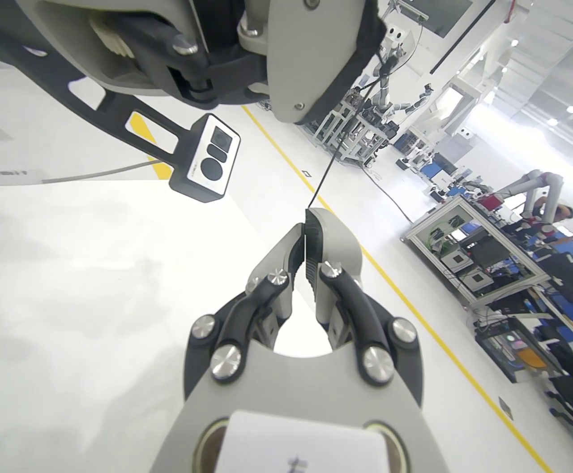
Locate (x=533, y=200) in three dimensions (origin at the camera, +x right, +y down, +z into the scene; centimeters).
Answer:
(298.9, -26.8, 259.5)

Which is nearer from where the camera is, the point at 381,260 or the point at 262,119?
the point at 381,260

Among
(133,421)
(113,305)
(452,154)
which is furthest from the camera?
(452,154)

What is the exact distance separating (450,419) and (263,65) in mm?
2083

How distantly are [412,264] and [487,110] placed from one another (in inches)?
214.42

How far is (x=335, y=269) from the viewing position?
86 mm

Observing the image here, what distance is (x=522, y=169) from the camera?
4557 mm

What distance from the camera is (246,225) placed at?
1.686ft

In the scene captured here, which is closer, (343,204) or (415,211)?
(343,204)

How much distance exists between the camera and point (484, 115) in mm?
5245

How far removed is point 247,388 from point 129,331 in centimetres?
32.3

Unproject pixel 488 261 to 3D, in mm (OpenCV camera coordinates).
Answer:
(2342, 517, 2540)

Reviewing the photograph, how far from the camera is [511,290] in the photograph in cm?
229.4

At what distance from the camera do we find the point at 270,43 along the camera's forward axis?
0.072m

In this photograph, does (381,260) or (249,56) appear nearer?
(249,56)

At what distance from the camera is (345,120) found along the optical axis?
11.799 feet

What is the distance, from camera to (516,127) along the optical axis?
15.912 ft

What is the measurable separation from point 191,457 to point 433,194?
6.773m

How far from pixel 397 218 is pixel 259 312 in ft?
12.630

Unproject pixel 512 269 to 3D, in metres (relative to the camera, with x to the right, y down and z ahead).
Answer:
(2.528, 0.590, 2.419)

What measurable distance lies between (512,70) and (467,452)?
22.819 feet

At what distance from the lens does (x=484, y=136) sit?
520.4 cm

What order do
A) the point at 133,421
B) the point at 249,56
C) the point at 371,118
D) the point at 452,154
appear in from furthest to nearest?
the point at 452,154, the point at 371,118, the point at 133,421, the point at 249,56
